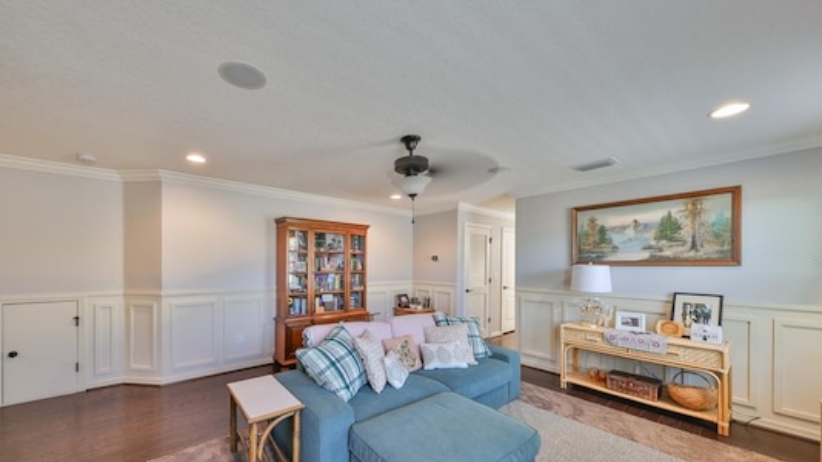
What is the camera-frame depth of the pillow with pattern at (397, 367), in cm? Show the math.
Edge pixels: (385, 355), (403, 385)
Physical span across the line of sight ≈ 27.7 cm
Span in pixels = √((403 - 385)² + (385 - 355)²) = 35 px
Focal length ≈ 330 px
Distance from the camera = focal length × physical span / span in pixels = 330 × 27.7 / 35 = 261.2 cm
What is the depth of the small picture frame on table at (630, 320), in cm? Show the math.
Edge pixels: (614, 319), (646, 323)
Physical span across the line of sight ≈ 33.8 cm
Span in pixels = √((646 - 614)² + (323 - 319)²) = 32 px
Distance from the camera = focal length × physical span / span in pixels = 330 × 33.8 / 32 = 348.6 cm
